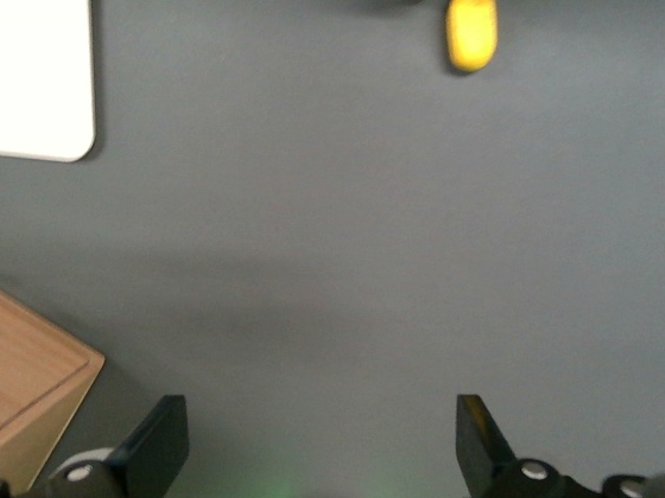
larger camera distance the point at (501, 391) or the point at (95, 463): the point at (501, 391)
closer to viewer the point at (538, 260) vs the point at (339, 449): the point at (538, 260)
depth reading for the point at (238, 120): 54.0cm
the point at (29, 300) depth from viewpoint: 61.6cm
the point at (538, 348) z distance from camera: 58.4cm
